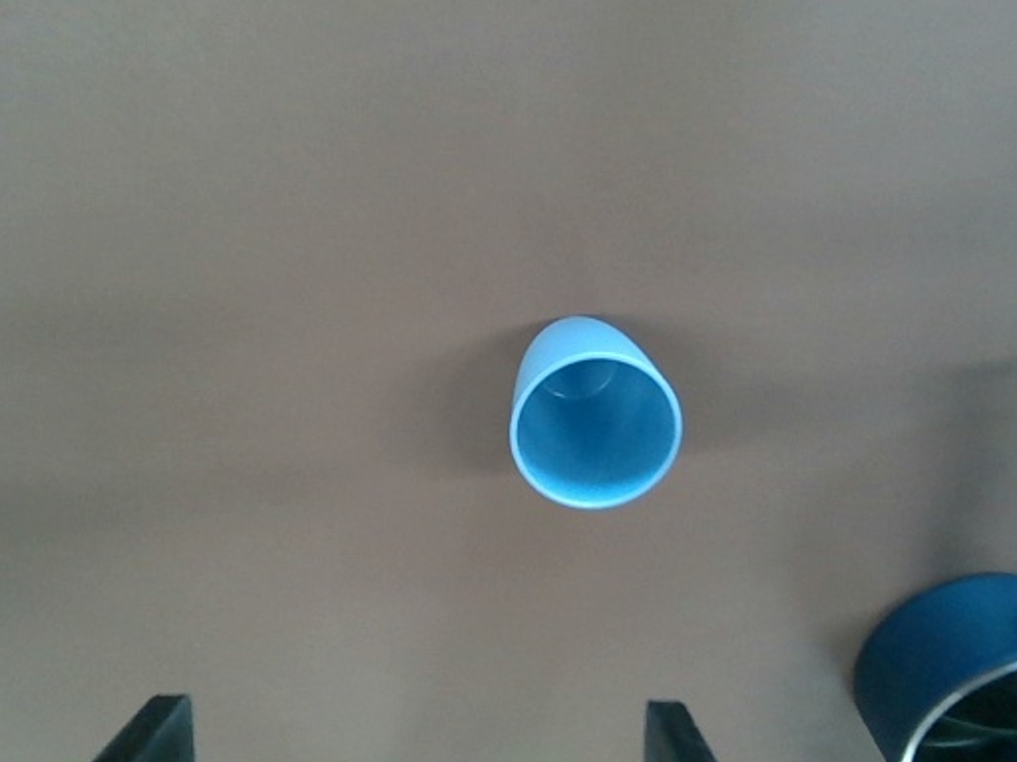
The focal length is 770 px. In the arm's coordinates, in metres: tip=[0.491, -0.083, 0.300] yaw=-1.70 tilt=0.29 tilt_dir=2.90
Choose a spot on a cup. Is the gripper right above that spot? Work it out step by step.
Cup: at (598, 420)
Where the gripper would land: (467, 336)
Error right in the picture ≈ 0.073 m
Error up in the picture ≈ -0.041 m
Picture right, in the arm's axes = (cos(yaw), sin(yaw)) = (cos(-1.70), sin(-1.70)) = (-0.129, -0.992)
Picture up, in the arm's axes = (-sin(yaw), cos(yaw)) = (0.992, -0.129)
Move = error right × picture right + error up × picture up = 0.073 × (-0.129, -0.992) + (-0.041) × (0.992, -0.129) = (-0.050, -0.067) m
Goal = tip + move = (0.491, -0.083) + (-0.050, -0.067) = (0.441, -0.150) m
Length of the move = √((-0.050)² + (-0.067)²) = 0.084 m
Lined up (within 0.02 m)? 0.084 ≥ 0.02, so no
